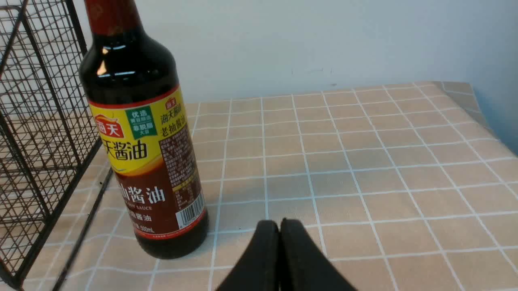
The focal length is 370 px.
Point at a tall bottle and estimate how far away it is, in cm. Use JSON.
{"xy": [141, 141], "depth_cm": 24.4}
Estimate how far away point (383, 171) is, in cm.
43.0
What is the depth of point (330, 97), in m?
0.601
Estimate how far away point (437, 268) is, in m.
0.315
